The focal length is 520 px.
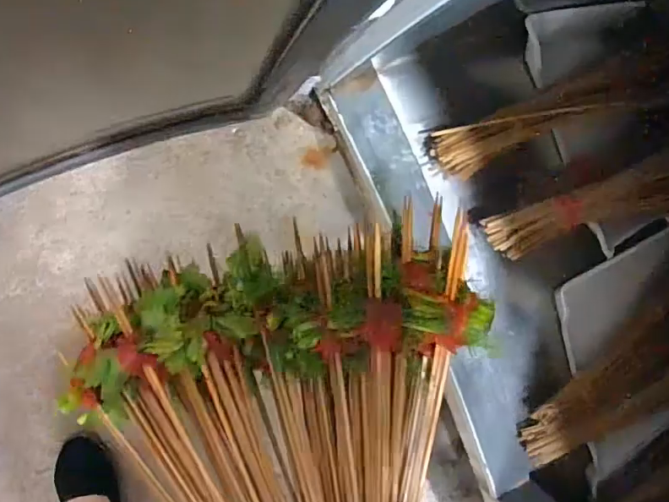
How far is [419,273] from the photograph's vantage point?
29.1 cm

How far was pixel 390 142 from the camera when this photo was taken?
1.576 feet

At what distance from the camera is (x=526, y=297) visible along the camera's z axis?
57.9cm

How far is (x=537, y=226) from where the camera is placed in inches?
18.66

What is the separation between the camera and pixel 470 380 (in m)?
0.55

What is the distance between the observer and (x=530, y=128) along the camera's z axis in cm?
46.9

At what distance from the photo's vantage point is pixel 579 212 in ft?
1.61
